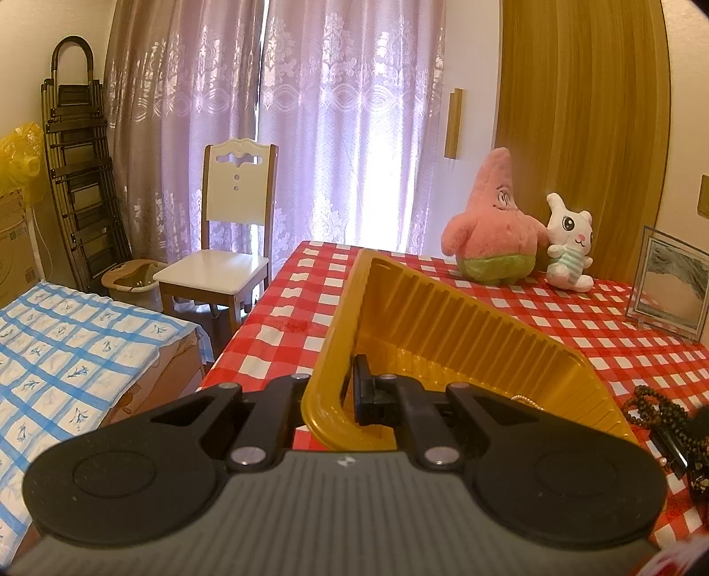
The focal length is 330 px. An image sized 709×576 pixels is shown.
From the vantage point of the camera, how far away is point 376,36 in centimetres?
116.5

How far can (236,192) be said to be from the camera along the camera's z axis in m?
1.422

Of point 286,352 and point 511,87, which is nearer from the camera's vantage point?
point 286,352

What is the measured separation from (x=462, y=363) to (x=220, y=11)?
5.839 ft

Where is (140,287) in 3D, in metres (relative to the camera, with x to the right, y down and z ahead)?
(-0.994, 0.032, 1.379)

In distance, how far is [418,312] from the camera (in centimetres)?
27.2

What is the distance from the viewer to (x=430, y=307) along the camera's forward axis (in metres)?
0.269

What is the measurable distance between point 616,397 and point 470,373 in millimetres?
224

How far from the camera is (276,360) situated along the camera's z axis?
327mm

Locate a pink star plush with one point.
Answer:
(496, 231)

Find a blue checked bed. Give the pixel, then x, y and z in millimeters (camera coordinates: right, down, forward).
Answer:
(67, 355), at (-727, 194, 616)

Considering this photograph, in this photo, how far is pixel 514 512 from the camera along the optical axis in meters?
0.040

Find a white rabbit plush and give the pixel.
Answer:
(570,248)

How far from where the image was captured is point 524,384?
0.274 meters

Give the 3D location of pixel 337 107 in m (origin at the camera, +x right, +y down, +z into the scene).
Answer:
(-0.038, -0.766, 1.323)

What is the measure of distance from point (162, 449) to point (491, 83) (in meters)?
0.749

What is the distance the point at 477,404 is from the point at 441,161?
4.183 feet

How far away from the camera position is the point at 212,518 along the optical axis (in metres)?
0.041

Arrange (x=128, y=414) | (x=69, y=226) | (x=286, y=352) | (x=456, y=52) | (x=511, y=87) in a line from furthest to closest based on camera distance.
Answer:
(x=69, y=226) > (x=456, y=52) > (x=128, y=414) > (x=511, y=87) > (x=286, y=352)

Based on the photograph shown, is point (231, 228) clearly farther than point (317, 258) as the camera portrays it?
Yes

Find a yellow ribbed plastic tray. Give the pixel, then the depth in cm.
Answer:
(443, 319), 27.0 cm

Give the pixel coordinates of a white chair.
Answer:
[222, 266]
